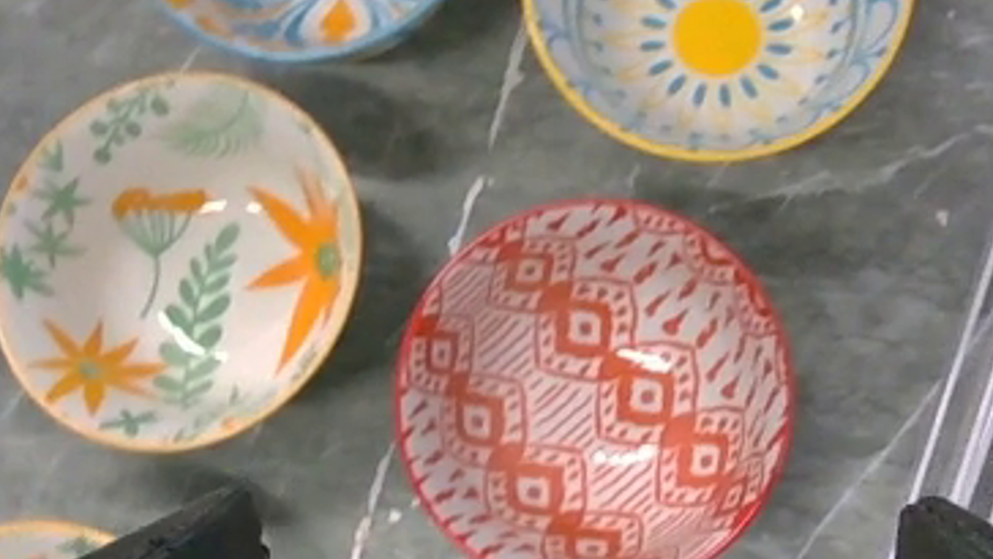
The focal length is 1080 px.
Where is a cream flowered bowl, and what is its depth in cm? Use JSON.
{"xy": [175, 244], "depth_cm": 37.9}
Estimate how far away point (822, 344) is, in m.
0.37
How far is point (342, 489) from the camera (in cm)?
37.2
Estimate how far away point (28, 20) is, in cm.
40.9
